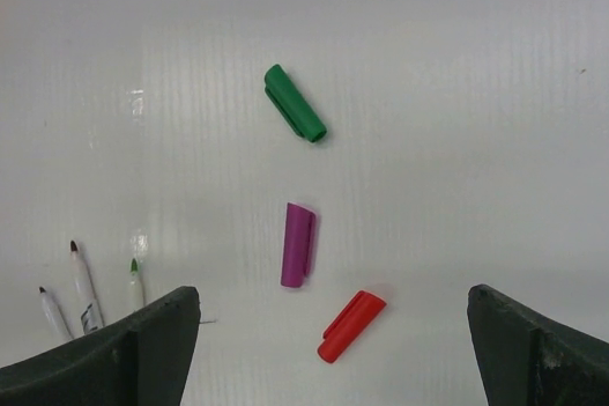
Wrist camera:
**Question:** Lateral shift needed to align the end effector with the green cap at <301, 117> in inches?
**Answer:** left: 0.6 in

**Question:** Could you work out how far sideways the hand must move to line up with the white pen at <90, 316> in inches?
**Answer:** left: 5.4 in

**Question:** how far forward along the tool axis is the red cap at <365, 305> relative to the finger tips
(Unit: inches)
**Answer:** 1.3 in

**Question:** Left or right: which way must the jaws travel to line up with the red cap at <365, 305>?
**Answer:** right

**Question:** What forward advance puts the fingertips level with the white pen at <90, 316> in inches?
**Answer:** 1.9 in

**Question:** What's the range from the camera to the green cap at <301, 117> in inches?
**Answer:** 8.8 in

